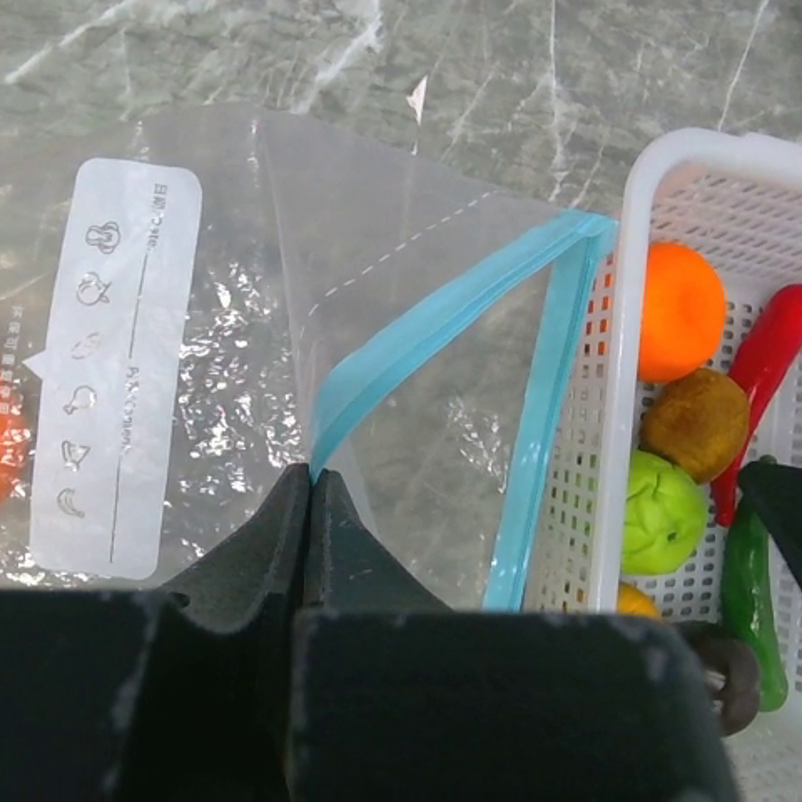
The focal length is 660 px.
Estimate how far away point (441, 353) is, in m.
0.36
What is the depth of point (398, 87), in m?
0.34
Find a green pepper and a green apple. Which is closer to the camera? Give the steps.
Green pepper: at (744, 575), depth ~ 40.5 cm
Green apple: at (667, 513), depth ~ 32.4 cm
Compare the depths: 32.4 < 40.5
Closer: green apple
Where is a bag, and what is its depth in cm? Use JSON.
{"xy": [214, 296], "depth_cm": 30.9}
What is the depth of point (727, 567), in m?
0.41
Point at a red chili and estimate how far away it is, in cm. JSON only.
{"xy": [771, 346], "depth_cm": 39.9}
